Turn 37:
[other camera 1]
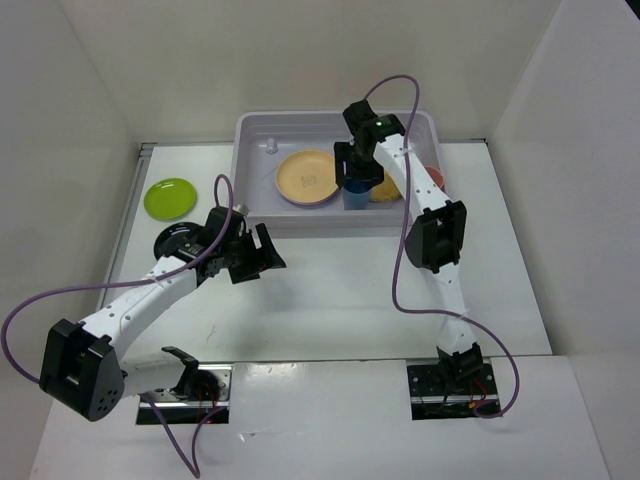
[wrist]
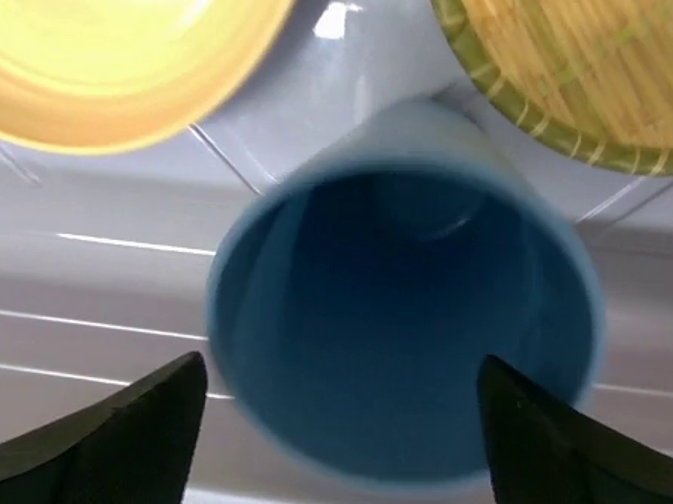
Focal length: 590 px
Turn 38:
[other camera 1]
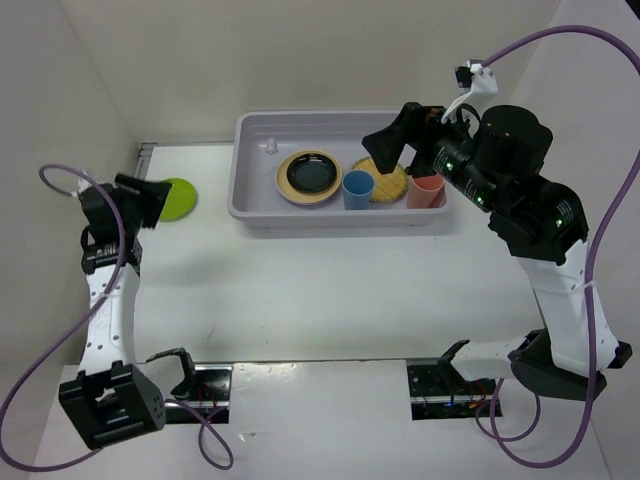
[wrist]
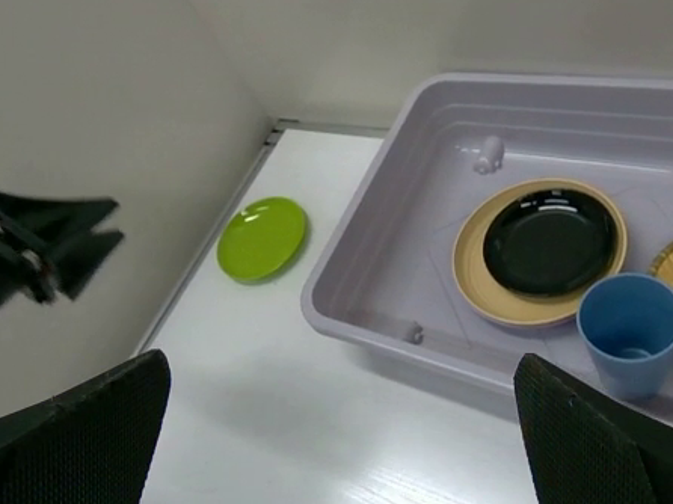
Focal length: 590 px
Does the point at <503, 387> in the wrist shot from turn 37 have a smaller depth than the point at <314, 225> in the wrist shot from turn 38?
Yes.
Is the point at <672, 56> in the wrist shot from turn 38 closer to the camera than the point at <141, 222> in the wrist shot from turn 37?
No.
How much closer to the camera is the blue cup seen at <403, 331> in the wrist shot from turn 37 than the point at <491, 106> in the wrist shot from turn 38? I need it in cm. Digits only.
58.9
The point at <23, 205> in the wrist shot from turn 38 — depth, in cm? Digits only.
51.2
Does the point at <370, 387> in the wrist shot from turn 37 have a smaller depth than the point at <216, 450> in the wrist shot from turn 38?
Yes.
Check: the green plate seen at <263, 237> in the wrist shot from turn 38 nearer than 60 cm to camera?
No.
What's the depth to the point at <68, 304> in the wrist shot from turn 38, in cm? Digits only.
85.5
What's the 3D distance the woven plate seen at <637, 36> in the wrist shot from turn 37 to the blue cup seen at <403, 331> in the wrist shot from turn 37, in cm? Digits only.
12.8
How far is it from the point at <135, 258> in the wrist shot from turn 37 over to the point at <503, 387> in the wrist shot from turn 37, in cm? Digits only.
20.6
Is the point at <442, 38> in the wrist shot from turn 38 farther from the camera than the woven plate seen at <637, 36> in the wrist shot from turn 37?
Yes.
